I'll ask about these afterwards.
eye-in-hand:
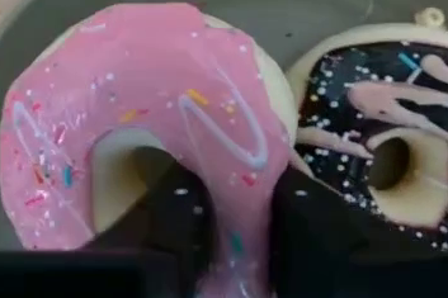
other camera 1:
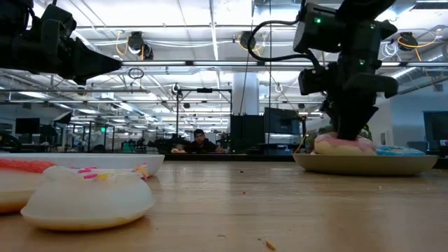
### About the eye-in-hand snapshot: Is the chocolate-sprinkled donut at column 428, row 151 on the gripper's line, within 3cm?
No

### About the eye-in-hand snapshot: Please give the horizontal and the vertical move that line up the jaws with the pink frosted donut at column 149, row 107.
Left 1.9cm, up 2.3cm

